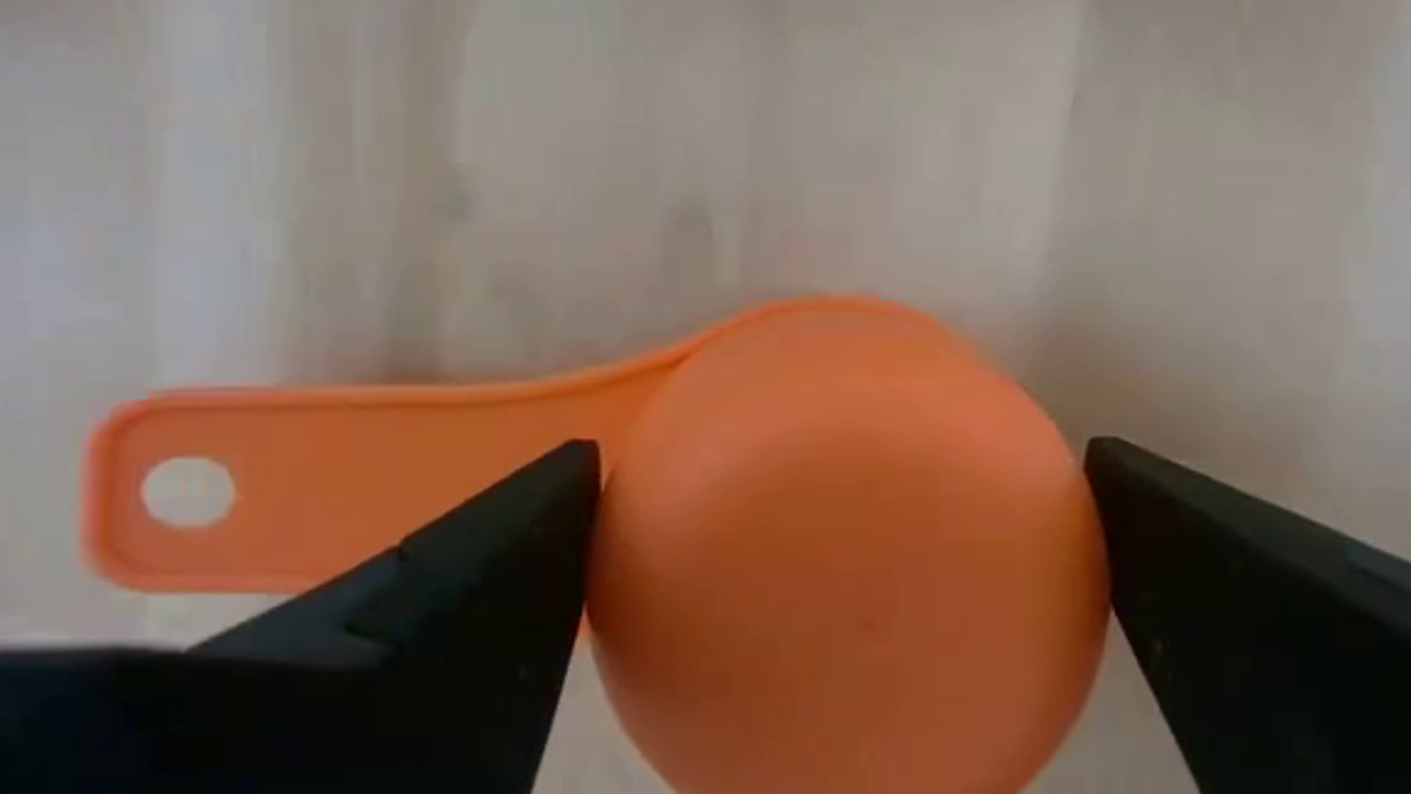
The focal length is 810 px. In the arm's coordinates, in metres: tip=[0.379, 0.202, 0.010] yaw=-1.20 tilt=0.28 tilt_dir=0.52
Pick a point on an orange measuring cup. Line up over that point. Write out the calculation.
Orange measuring cup: pixel (839, 573)
Spot straight below the gripper: (852, 483)
Offset right in the picture ≈ -0.003 m
Offset up in the picture ≈ -0.004 m
Picture right, in the arm's axes = (cos(yaw), sin(yaw)) = (cos(-1.20), sin(-1.20)) = (0.362, -0.932)
Picture up, in the arm's axes = (-sin(yaw), cos(yaw)) = (0.932, 0.362)
Move = offset right × picture right + offset up × picture up = -0.003 × (0.362, -0.932) + (-0.004) × (0.932, 0.362) = (-0.005, 0.001) m
Target = tip + move = (0.379, 0.202) + (-0.005, 0.001) = (0.374, 0.203) m
Length of the move = √((-0.005)² + 0.001²) = 0.005 m
Already lined up (within 0.02 m)? 0.005 < 0.02, so yes
